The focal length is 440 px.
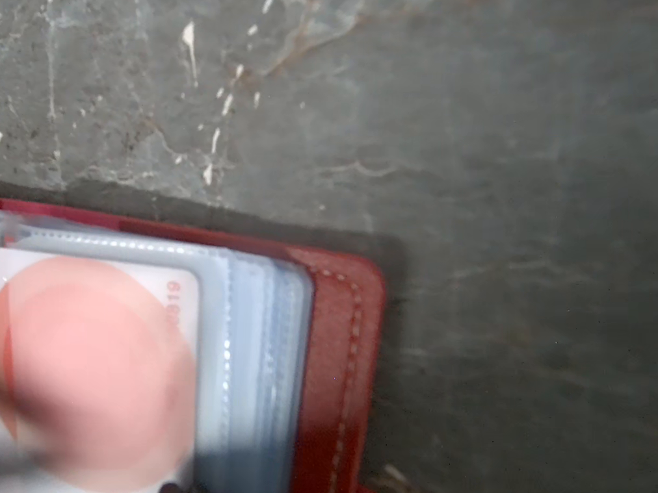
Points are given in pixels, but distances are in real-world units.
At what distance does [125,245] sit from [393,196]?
0.05 m

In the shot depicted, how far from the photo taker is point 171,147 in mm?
91

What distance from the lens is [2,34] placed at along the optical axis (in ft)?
0.32

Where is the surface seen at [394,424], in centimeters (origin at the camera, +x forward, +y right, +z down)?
(8.7, 1.1, 3.0)

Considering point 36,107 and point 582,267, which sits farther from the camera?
point 36,107

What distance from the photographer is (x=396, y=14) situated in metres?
0.08

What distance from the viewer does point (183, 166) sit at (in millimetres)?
90

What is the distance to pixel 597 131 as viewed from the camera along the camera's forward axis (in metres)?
0.08

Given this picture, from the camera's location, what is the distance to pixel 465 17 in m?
0.08

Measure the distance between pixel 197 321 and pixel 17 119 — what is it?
0.08m

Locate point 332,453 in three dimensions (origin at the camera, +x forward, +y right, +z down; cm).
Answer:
(8.4, 0.0, 3.6)

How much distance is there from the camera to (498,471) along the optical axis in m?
0.08

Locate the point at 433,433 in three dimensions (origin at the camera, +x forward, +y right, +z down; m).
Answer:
(0.085, 0.016, 0.031)

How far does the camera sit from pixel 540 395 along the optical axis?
81 millimetres

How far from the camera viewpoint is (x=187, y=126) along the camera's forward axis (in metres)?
0.09

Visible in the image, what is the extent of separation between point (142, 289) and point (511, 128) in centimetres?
6.7

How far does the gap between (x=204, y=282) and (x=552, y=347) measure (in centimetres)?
5.6

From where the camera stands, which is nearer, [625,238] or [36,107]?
[625,238]

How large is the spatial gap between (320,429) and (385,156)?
0.05 meters
